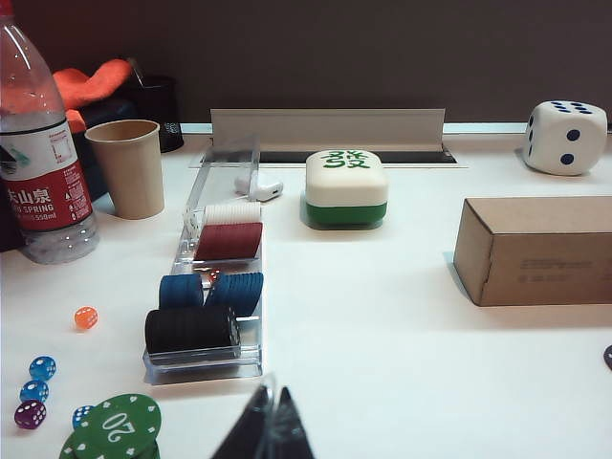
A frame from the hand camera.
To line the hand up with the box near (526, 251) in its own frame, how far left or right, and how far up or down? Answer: 16.7cm to the right and 9.3cm down
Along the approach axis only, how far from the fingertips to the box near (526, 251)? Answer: approximately 21.7cm
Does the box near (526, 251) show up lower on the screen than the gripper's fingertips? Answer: no
